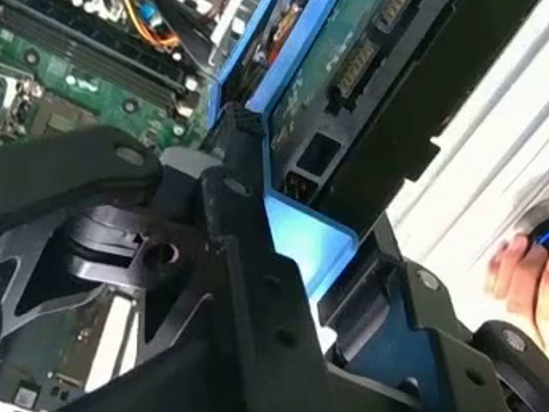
Camera-to-point at <298, 169> range?
About 13.0 centimeters.
What's the z-distance of the point at <502, 73> from the camera?
About 46.3 centimeters.
Let me know the depth of the point at <215, 369>.
About 7.9 centimeters.
Figure out whether the point at <204, 43> or the point at <101, 97> is nearer the camera.
The point at <204, 43>.
